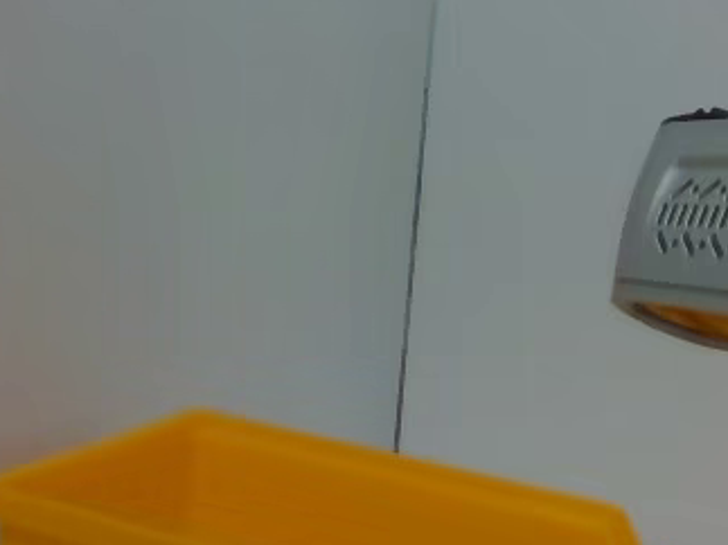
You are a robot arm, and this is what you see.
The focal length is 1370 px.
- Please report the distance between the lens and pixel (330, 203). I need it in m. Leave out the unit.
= 0.750
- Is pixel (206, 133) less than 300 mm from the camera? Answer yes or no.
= no
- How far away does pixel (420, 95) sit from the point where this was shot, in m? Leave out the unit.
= 0.829
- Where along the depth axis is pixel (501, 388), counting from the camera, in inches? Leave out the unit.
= 32.5
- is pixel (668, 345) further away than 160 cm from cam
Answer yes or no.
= no
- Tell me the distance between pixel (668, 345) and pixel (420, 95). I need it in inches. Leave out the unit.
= 8.0
